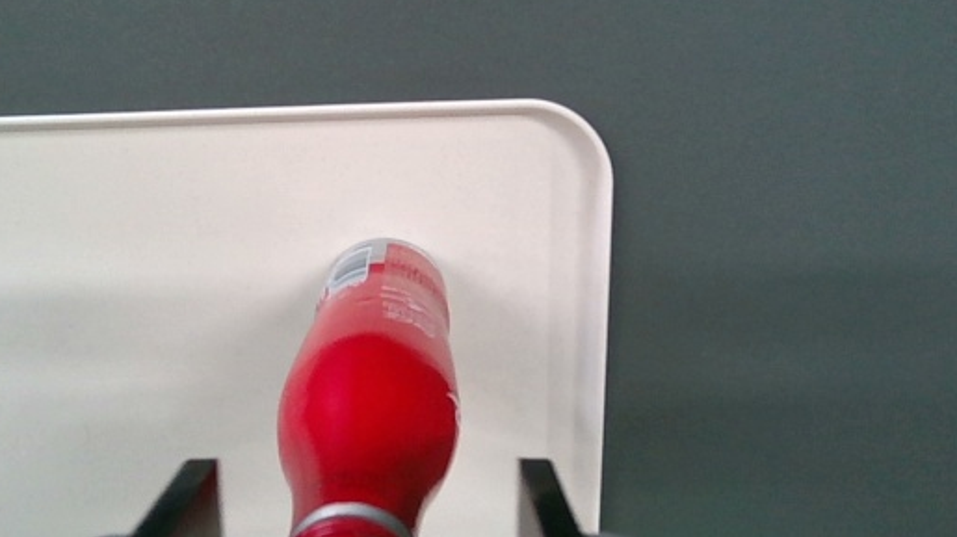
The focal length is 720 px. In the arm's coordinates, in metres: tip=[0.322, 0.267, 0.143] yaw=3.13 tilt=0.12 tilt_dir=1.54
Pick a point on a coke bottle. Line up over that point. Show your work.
Coke bottle: at (368, 437)
Going straight down, the gripper lands at: (359, 488)
Offset right in the picture ≈ 0.003 m
Offset up in the picture ≈ 0.011 m
Picture right, in the arm's axes = (cos(yaw), sin(yaw)) = (cos(3.13), sin(3.13)) = (-1.000, 0.012)
Picture up, in the arm's axes = (-sin(yaw), cos(yaw)) = (-0.012, -1.000)
Move = offset right · picture right + offset up · picture up = 0.003 · (-1.000, 0.012) + 0.011 · (-0.012, -1.000) = (-0.003, -0.011) m
Goal = tip + move = (0.322, 0.267) + (-0.003, -0.011) = (0.319, 0.256) m
Distance to move = √((-0.003)² + (-0.011)²) = 0.011 m
Lined up to begin with (within 0.02 m)? 0.011 < 0.02, so yes
